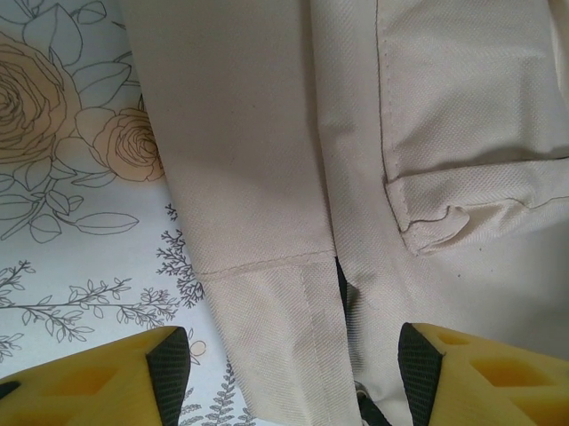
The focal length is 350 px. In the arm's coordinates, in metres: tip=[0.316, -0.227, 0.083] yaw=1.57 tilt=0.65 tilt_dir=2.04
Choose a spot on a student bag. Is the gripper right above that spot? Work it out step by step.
Student bag: pixel (267, 132)
Going straight down, the gripper lands at: (231, 292)
Error right in the picture ~ 0.013 m
Error up in the picture ~ 0.056 m
Picture right, in the arm's axes = (cos(yaw), sin(yaw)) = (cos(1.57), sin(1.57)) = (0.001, 1.000)
Picture up, in the arm's axes = (-sin(yaw), cos(yaw)) = (-1.000, 0.001)
Move = error right * picture right + error up * picture up = 0.013 * (0.001, 1.000) + 0.056 * (-1.000, 0.001) = (-0.056, 0.013) m
Goal = tip + move = (0.316, -0.227) + (-0.056, 0.013) = (0.260, -0.214) m
Distance to move = sqrt((-0.056)**2 + 0.013**2) = 0.057 m
Lined up (within 0.02 m)? 0.057 >= 0.02, so no
